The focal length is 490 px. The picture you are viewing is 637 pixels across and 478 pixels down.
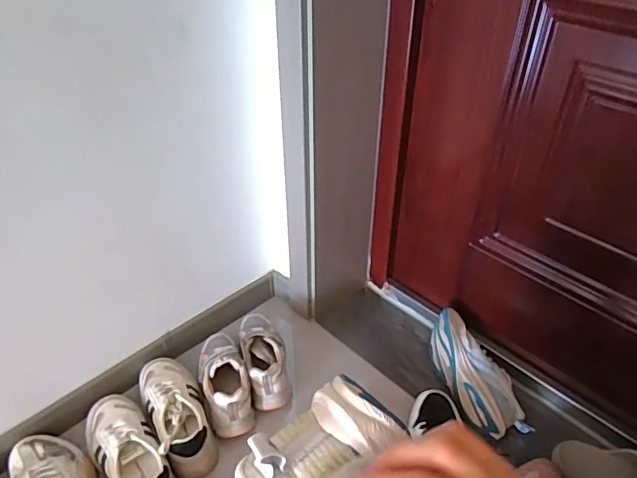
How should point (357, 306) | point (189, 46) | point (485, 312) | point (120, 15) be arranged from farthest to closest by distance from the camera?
point (357, 306), point (485, 312), point (189, 46), point (120, 15)

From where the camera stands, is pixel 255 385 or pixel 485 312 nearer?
pixel 255 385

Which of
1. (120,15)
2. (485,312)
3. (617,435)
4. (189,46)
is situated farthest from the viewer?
(485,312)

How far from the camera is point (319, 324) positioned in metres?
1.10

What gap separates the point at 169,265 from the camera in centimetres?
95.0

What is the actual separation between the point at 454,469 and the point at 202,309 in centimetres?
87.3

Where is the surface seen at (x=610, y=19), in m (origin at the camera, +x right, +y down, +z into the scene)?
(0.395, -0.298, 0.632)

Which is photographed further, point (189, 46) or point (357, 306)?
point (357, 306)

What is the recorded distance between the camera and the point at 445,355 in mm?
961

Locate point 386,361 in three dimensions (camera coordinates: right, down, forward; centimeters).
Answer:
(14.5, 26.0, 102.9)

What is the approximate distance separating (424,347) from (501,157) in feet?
1.49

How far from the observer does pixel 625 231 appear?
729mm

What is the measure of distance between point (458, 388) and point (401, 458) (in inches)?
28.94

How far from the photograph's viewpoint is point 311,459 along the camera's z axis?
27.1 centimetres

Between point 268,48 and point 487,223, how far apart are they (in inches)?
20.04

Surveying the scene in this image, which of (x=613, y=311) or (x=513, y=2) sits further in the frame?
(x=613, y=311)

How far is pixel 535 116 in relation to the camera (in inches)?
29.90

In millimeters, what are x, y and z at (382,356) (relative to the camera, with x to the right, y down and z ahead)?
(140, 254, 1042)

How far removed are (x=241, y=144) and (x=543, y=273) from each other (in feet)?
2.00

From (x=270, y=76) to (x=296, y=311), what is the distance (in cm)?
52.8

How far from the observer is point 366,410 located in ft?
0.93

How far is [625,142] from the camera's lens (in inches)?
26.45

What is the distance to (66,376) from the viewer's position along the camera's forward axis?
35.32 inches
